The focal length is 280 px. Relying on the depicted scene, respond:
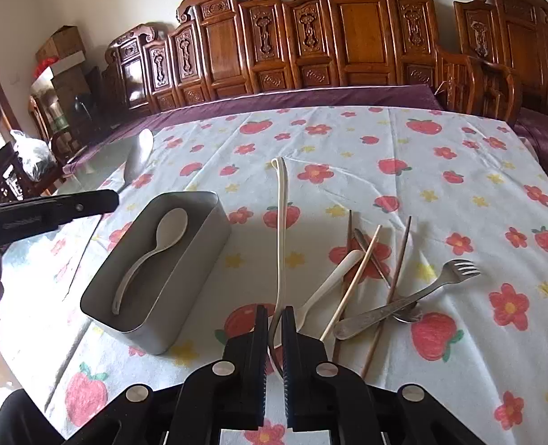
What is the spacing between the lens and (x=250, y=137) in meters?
0.592

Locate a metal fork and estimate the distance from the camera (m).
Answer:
(424, 294), 0.232 m

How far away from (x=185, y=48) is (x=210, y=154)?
1188 mm

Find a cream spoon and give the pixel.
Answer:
(281, 232)

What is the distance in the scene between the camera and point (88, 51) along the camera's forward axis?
4.891 feet

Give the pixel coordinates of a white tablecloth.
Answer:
[433, 160]

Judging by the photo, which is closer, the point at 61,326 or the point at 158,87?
the point at 61,326

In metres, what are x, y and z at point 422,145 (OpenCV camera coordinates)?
(0.271, -0.147, 0.443)

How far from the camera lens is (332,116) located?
596mm

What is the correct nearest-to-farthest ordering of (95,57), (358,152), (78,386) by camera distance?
(78,386) → (358,152) → (95,57)

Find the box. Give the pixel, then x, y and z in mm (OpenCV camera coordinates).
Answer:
(191, 277), at (-90, 58, 288)

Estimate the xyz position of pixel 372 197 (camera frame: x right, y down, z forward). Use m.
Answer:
(0.134, -0.036, 0.361)

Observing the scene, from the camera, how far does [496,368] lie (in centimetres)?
16.1

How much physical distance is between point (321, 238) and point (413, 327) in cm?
15.0

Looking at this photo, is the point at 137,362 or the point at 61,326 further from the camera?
the point at 61,326

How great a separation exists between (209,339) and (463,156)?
0.487 meters

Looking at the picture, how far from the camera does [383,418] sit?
0.060 m

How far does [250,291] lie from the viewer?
0.291 meters

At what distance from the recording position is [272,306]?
0.271 meters

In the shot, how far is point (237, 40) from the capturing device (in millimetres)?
1195

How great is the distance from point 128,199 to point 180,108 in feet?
3.782
